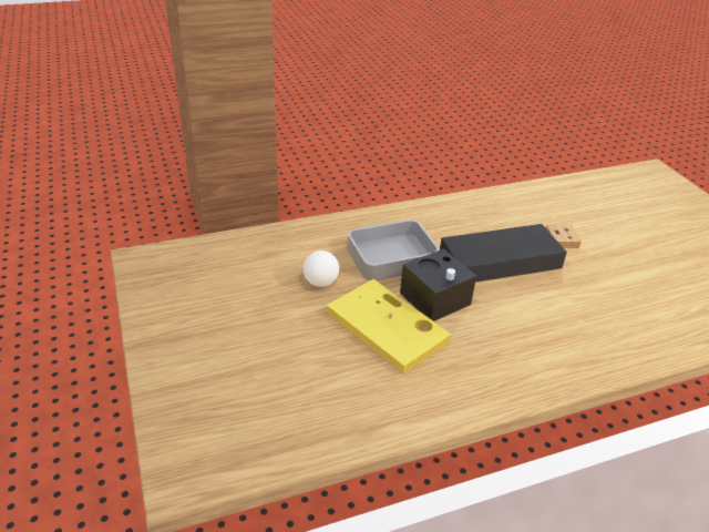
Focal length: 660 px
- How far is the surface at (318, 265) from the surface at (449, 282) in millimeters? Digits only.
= 237
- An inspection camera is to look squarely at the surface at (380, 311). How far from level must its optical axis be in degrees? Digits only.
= 90
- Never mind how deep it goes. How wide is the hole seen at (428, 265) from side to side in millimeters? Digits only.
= 39
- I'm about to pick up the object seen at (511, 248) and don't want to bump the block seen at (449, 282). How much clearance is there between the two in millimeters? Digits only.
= 17
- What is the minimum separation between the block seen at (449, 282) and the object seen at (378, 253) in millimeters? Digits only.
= 27
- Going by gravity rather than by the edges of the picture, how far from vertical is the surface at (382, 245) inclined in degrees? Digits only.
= 89
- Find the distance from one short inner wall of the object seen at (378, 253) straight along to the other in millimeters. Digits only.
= 147
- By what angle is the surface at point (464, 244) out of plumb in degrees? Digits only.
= 90
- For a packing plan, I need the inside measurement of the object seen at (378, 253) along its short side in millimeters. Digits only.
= 114
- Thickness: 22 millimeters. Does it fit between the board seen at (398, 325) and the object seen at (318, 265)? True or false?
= true
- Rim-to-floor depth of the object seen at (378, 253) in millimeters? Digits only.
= 34
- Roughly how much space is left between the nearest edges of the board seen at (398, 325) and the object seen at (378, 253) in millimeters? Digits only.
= 16
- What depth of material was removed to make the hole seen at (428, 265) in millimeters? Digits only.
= 5
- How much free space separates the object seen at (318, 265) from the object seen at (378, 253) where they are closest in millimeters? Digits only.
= 50
